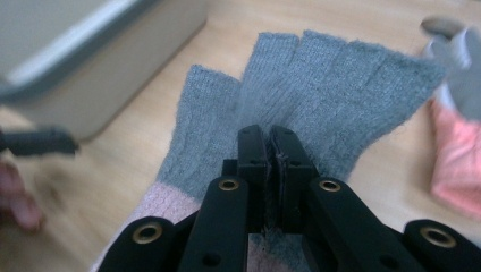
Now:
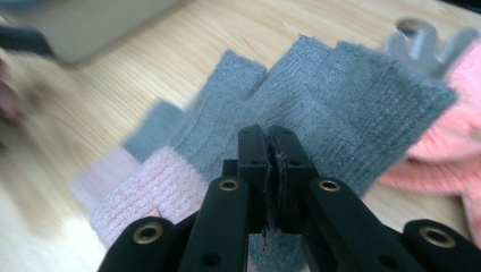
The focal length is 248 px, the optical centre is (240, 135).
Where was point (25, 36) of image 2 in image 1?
[45, 137]
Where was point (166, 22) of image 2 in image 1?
[175, 64]
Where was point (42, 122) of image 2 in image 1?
[68, 220]
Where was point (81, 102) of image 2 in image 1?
[109, 184]
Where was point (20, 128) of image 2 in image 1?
[44, 234]
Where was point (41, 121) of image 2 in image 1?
[66, 219]
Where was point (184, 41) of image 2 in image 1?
hidden
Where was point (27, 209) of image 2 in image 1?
out of view
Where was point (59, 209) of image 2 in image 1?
out of view
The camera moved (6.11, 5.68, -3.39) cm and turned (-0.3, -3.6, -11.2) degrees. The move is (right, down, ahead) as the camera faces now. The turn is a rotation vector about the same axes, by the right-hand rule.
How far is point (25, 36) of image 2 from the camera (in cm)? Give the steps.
In image 1: (45, 137)
Lens distortion: small
Corrected for the turn = (45, 137) rotated by (0.3, 3.6, 11.2) degrees = (72, 101)
Parallax in y = 101 - 36 = 65 px
Pixels from centre = 101 - 135 = -34 px
Depth = (focal length · move down - pixels from centre · move ahead) / parallax = (248 · 5.68 - (-34) · (-3.39)) / 65 = (1408.64 - 115.26) / 65 = 1293.38 / 65 = 19.9 cm
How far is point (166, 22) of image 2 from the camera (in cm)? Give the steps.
In image 1: (175, 64)
Lens distortion: small
Corrected for the turn = (175, 64) rotated by (0.3, 3.6, 11.2) degrees = (206, 54)
Parallax in x = 206 - 166 = 40 px
Pixels from centre = 206 - 240 = -34 px
Depth = (focal length · move right - pixels from centre · move ahead) / parallax = (248 · 6.11 - (-34) · (-3.39)) / 40 = (1515.28 - 115.26) / 40 = 1400.02 / 40 = 35.0 cm
